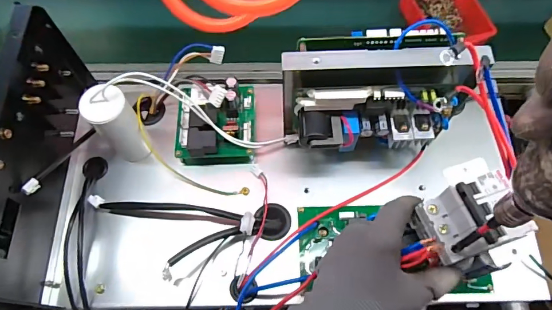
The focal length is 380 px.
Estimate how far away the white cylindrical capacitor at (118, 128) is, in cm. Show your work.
Edge pixels: (84, 92), (149, 156)
Actual size ~ 10.0 cm
Size in pixels = sqrt((149 - 84)**2 + (156 - 92)**2) = 91 px
Distance = focal length * actual size / size in pixels = 380 * 10.0 / 91 = 41.8 cm
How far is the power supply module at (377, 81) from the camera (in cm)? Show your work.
Edge pixels: (282, 94), (474, 83)
Actual size ~ 18.9 cm
Size in pixels = sqrt((474 - 282)**2 + (94 - 83)**2) = 192 px
Distance = focal length * actual size / size in pixels = 380 * 18.9 / 192 = 37.4 cm
